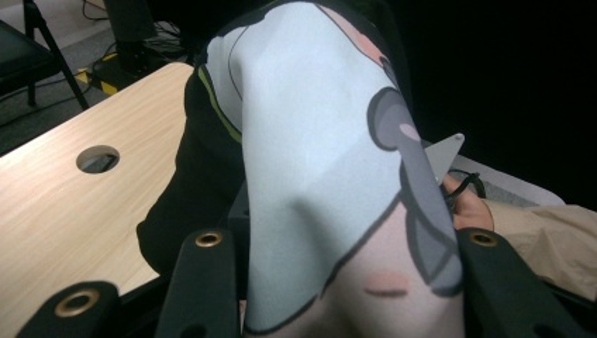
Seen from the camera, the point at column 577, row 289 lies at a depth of 364mm.
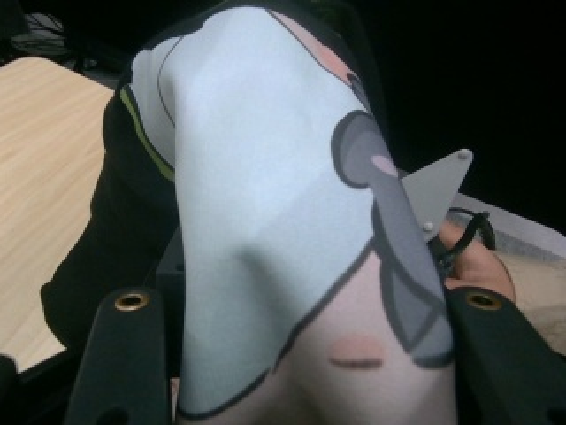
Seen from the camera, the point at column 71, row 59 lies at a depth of 1418mm.
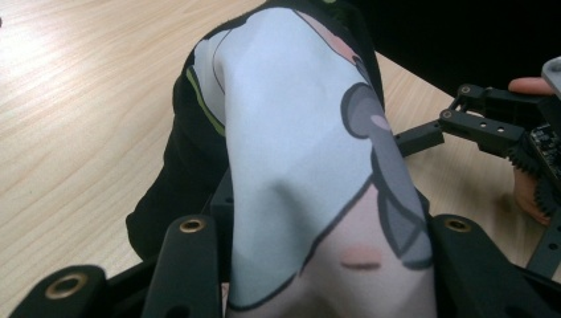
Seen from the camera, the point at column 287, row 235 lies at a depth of 62mm.
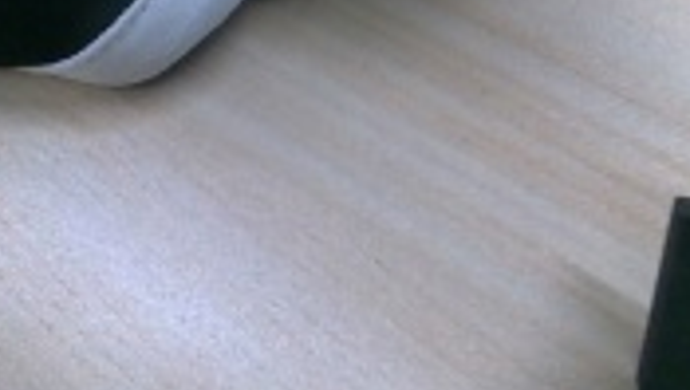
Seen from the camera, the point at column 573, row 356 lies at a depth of 130mm.
